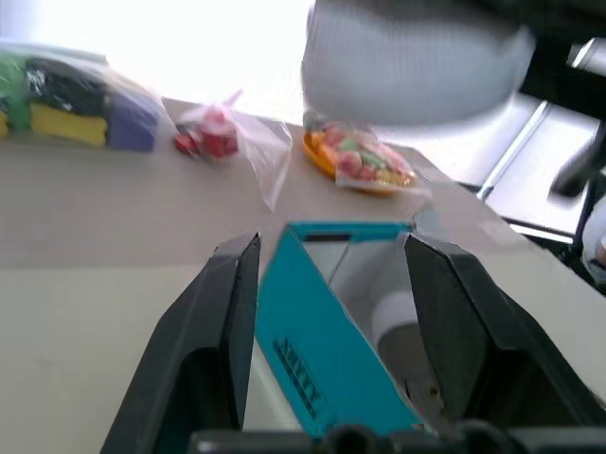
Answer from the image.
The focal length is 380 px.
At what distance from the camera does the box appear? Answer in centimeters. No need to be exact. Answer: Around 22 cm.
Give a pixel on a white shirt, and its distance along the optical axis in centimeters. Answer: Can't see any white shirt.
